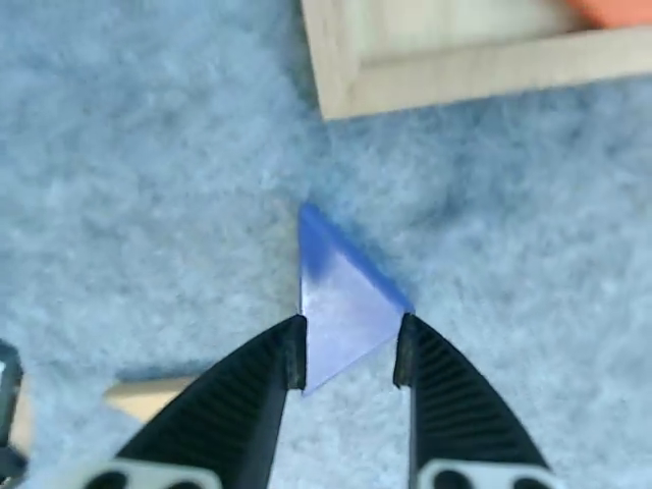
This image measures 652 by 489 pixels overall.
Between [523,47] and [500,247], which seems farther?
[500,247]

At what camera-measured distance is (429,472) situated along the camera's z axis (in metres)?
0.076

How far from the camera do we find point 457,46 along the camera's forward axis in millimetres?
108

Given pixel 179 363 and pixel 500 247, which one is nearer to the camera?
pixel 500 247

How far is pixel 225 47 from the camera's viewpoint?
0.385 ft

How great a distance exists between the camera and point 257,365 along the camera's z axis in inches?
4.11

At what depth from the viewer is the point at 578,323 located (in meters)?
0.137

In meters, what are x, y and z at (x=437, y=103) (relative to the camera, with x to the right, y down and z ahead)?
(0.023, -0.033, 0.108)

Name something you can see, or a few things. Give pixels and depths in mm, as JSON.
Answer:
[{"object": "tray", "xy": [449, 72], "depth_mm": 105}]

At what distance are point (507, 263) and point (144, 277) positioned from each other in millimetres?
114

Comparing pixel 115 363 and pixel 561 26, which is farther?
pixel 115 363

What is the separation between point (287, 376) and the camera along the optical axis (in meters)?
0.115

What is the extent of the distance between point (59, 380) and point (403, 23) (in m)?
0.174

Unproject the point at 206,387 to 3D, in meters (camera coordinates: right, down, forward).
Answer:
(-0.027, 0.030, 0.096)

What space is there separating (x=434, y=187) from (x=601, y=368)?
78 millimetres

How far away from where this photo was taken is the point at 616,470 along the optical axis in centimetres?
15.8

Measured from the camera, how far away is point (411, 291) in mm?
139
